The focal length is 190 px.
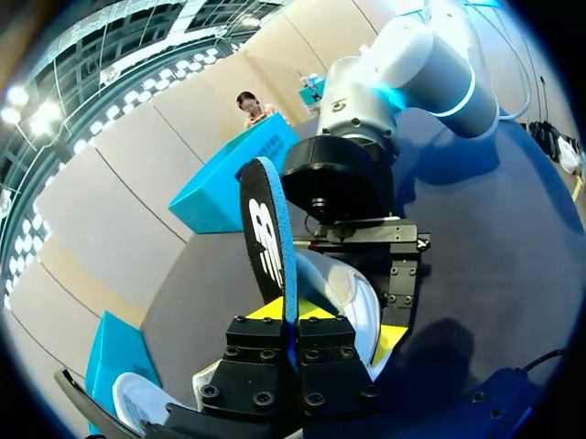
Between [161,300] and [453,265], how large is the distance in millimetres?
653

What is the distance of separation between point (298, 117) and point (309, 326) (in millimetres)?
2781

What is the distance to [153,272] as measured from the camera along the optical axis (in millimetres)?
1383

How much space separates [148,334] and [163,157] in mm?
1735

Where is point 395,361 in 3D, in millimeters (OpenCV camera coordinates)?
(90, 121, 119)

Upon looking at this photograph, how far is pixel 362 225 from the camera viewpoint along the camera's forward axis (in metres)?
0.144

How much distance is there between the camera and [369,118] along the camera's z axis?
0.154 m

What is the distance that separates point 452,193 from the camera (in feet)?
0.612

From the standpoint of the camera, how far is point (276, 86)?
2116 millimetres

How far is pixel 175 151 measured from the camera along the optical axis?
1627 millimetres

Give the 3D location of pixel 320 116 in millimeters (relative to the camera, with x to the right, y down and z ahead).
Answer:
(33, -119, 190)

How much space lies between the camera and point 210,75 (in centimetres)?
178.0

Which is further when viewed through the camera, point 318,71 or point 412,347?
point 318,71

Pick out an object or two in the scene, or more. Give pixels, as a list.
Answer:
- blue insole (267, 240)

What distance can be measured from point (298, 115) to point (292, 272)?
9.016 feet

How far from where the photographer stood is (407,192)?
0.237m

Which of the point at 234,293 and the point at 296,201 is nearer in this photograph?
the point at 296,201

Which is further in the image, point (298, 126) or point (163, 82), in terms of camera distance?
point (163, 82)
